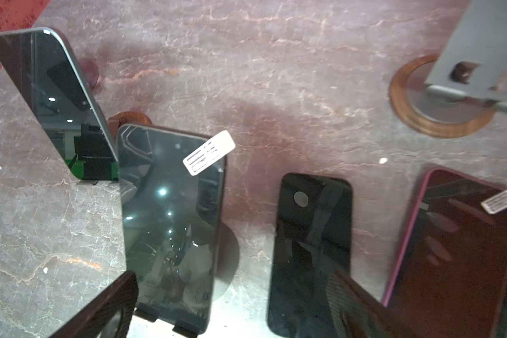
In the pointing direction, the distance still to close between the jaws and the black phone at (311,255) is 0.077 m.
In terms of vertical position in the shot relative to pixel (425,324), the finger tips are further up.
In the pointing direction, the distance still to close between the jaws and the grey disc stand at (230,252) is 0.094 m.
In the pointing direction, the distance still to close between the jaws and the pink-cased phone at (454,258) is 0.057 m.
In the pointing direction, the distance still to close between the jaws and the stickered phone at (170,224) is 0.039 m.
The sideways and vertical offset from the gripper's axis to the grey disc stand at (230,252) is 0.003 m right and 0.085 m down.
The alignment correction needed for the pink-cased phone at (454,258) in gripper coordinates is 0.196 m right and 0.054 m down.
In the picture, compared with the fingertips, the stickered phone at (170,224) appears higher.
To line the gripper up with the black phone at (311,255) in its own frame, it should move 0.083 m right and 0.072 m down.
